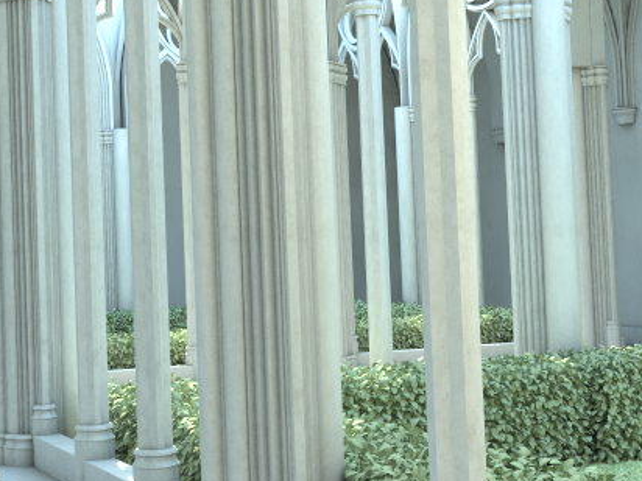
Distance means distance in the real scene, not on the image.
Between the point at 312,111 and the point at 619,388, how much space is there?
5.86 meters

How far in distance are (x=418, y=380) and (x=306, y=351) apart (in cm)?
461

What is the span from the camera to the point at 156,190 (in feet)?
25.3

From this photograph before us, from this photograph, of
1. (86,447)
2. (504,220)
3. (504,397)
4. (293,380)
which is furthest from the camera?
(504,220)

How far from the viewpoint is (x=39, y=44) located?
10.2 metres

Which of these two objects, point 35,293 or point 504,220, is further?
point 504,220

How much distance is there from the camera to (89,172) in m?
8.82

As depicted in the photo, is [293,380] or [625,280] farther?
[625,280]

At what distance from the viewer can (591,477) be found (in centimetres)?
567

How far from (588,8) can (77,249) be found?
1077cm

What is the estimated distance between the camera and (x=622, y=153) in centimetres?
2426

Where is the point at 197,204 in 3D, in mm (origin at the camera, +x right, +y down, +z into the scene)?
(-548, -159, 6078)

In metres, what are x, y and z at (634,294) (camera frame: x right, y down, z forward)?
(5.37, 0.92, 24.13)

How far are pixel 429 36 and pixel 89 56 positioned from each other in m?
4.61

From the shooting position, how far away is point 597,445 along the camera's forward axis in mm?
11318

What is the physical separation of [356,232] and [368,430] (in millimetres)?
23292

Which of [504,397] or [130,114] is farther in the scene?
[504,397]

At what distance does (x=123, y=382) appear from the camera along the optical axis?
15373 millimetres

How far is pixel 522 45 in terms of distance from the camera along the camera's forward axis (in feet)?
39.9

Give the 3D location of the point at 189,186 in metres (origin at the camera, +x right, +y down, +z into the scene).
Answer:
(-1.51, -0.63, 15.77)

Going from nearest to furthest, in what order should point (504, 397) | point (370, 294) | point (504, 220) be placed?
point (504, 397), point (370, 294), point (504, 220)

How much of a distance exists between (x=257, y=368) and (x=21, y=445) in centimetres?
464

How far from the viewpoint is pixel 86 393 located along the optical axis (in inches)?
348
